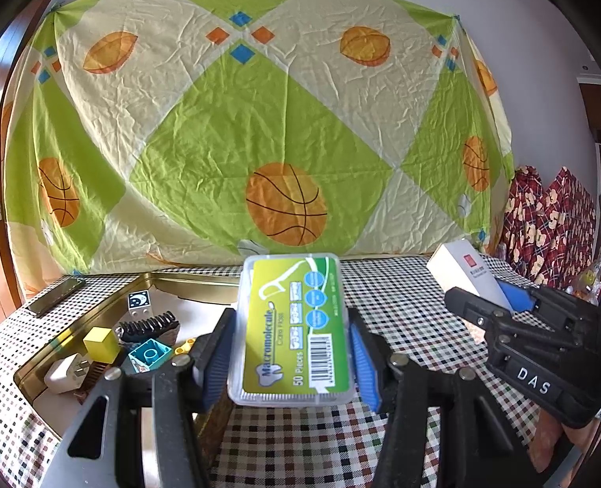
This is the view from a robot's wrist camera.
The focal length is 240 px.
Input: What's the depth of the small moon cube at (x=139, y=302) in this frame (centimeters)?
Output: ~25.6 centimeters.
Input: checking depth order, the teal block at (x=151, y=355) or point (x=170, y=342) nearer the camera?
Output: The teal block at (x=151, y=355).
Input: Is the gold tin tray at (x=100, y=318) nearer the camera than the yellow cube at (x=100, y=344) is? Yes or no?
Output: No.
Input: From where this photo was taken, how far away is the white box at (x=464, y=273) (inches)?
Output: ~5.5 inches.
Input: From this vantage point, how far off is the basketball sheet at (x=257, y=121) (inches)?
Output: ~15.4 inches.
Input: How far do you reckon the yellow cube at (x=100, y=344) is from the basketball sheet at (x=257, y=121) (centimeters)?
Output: ~41.1 centimeters.
